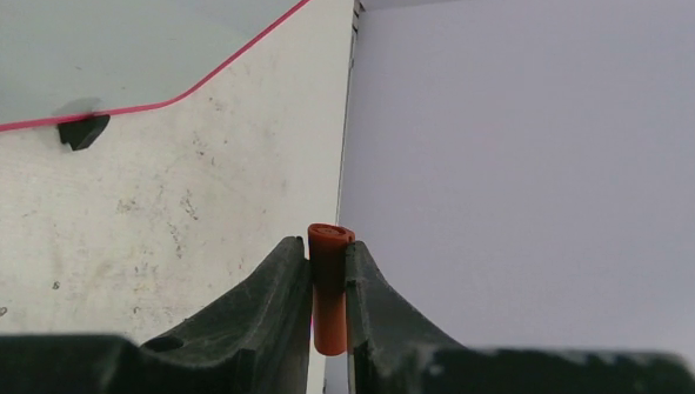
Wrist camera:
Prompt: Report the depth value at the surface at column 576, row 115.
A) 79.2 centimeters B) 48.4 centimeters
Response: A

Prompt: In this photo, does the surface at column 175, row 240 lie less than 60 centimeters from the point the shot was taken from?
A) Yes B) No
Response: A

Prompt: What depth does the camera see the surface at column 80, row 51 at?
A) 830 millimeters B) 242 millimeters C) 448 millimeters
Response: B

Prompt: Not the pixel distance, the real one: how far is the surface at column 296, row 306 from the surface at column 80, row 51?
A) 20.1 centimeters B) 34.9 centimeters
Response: A

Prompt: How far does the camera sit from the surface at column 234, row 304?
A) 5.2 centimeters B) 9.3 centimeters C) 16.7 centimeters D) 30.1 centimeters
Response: B

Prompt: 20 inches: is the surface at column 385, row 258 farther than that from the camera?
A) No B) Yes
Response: B

